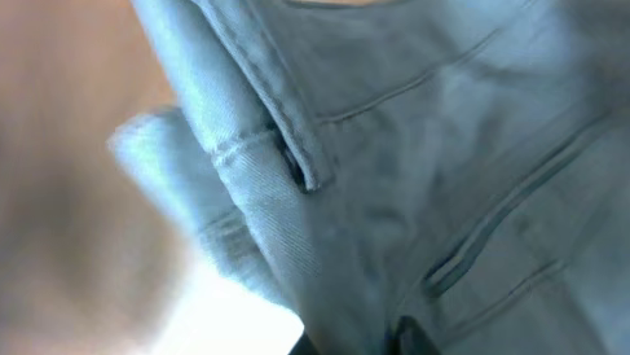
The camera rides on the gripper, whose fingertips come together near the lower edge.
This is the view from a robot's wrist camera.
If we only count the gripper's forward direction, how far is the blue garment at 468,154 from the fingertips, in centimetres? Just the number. 11.9
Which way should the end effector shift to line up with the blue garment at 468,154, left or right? right
